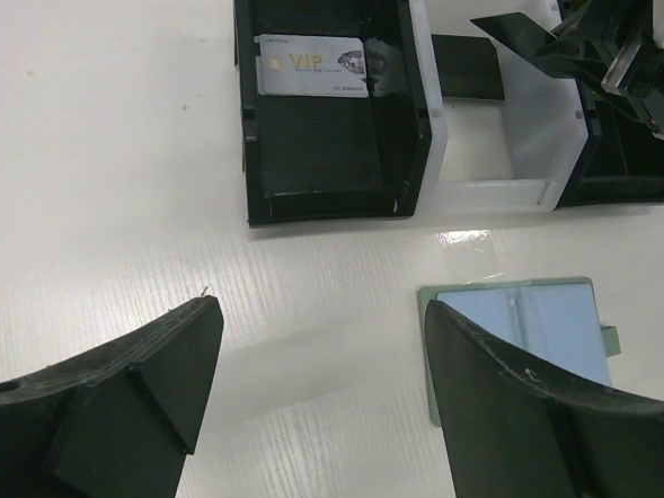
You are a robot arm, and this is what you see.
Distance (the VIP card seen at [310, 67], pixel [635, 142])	11.7 inches
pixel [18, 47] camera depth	13.1 inches
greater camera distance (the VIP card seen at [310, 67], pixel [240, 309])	the VIP card seen at [310, 67]
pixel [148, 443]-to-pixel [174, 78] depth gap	10.1 inches
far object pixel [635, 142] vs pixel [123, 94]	pixel [635, 142]
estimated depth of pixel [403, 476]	12.3 inches
